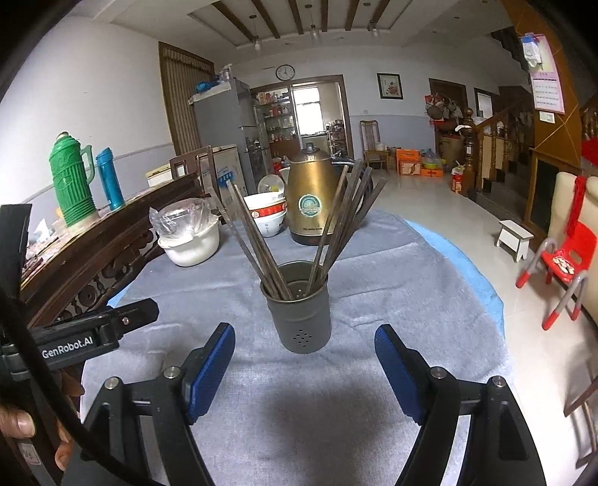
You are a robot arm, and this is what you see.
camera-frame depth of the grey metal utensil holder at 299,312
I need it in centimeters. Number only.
25.1
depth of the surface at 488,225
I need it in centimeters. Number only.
169.4
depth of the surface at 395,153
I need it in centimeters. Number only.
358.3
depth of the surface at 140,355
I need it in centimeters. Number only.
30.6
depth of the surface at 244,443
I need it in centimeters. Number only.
18.9
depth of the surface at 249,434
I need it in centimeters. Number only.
20.0
